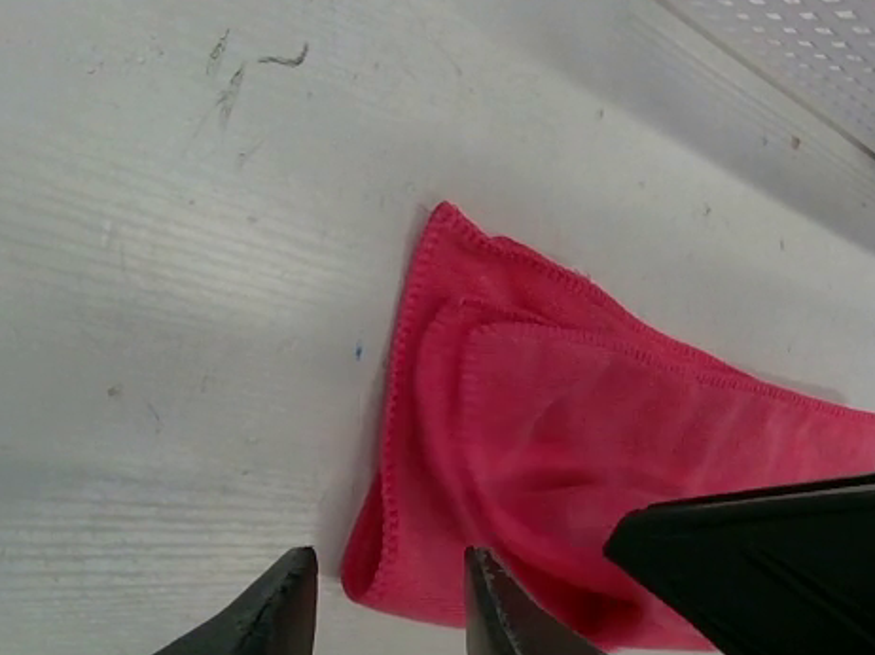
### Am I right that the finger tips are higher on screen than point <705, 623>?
Yes

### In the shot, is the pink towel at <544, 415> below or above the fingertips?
Above

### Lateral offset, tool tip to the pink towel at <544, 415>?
Right 2.0 inches

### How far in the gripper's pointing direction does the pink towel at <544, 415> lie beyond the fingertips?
4.3 inches

